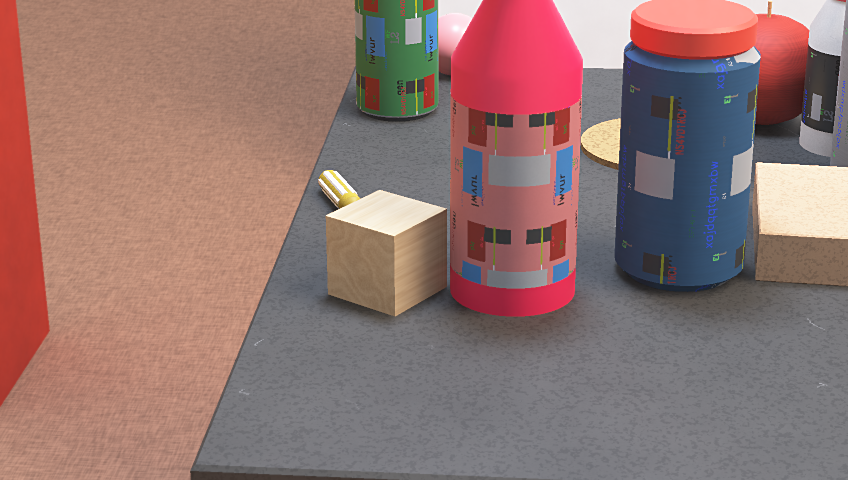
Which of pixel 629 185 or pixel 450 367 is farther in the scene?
pixel 629 185

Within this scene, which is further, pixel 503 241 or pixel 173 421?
pixel 173 421

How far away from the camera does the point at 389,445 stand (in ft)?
2.287

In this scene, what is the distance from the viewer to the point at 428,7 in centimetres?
104.5

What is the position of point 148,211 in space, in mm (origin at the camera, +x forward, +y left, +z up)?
(3020, 497, 51)

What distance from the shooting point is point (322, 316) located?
809 millimetres

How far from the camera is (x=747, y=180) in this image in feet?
2.696

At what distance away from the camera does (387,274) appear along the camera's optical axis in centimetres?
80.3

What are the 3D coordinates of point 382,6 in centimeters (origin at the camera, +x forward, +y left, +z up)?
(103.7, 2.6, 14.5)

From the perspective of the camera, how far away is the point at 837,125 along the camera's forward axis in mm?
954

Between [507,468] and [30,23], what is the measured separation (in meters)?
3.662

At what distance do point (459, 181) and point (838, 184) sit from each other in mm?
226

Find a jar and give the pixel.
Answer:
[686, 143]

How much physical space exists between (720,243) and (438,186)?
0.202 metres

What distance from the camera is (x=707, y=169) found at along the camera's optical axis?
80.2 cm

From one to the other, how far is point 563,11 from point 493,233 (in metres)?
0.717

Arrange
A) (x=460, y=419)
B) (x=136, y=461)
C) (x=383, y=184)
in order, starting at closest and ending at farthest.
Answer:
1. (x=460, y=419)
2. (x=383, y=184)
3. (x=136, y=461)

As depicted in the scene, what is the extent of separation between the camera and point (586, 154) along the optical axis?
1.011 m
